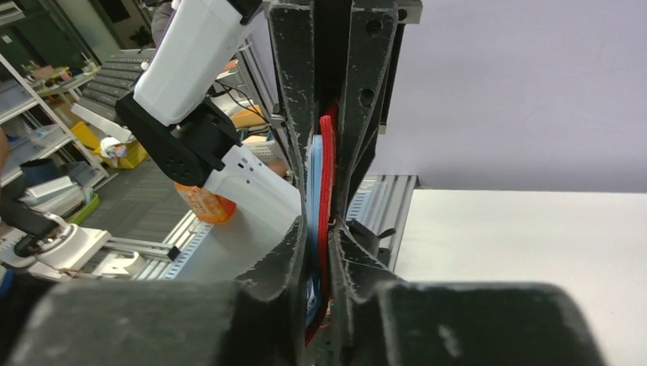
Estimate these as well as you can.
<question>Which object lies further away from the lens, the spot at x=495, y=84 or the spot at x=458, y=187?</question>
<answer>The spot at x=458, y=187.</answer>
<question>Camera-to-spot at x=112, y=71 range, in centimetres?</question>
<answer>Roughly 69.4 cm.</answer>
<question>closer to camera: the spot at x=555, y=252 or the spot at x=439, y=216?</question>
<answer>The spot at x=555, y=252.</answer>
